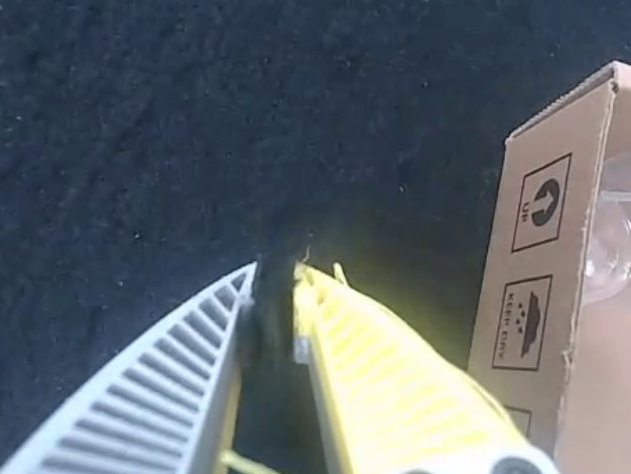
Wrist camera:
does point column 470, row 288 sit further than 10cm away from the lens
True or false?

true

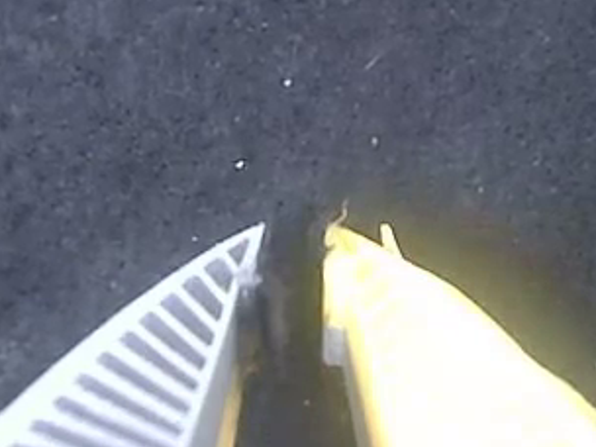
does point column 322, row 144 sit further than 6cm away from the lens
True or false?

true

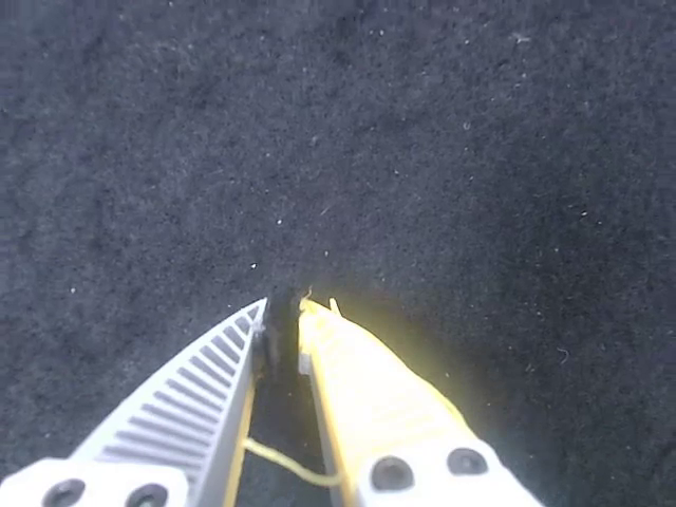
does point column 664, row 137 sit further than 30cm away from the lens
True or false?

false

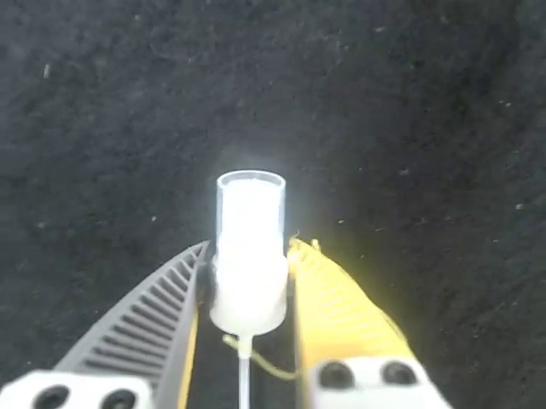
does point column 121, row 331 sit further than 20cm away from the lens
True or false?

false

